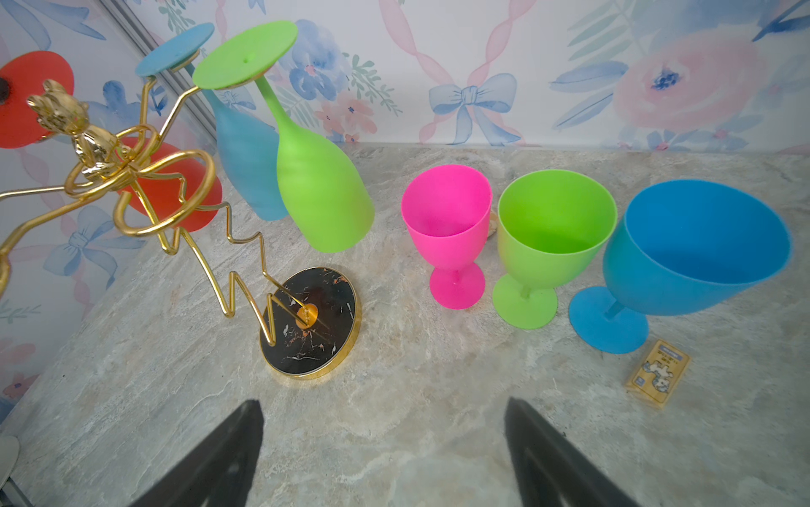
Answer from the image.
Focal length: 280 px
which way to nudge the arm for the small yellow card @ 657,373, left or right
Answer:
right
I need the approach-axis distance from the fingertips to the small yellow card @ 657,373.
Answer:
135mm
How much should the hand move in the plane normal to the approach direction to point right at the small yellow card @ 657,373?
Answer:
273mm right and 136mm down
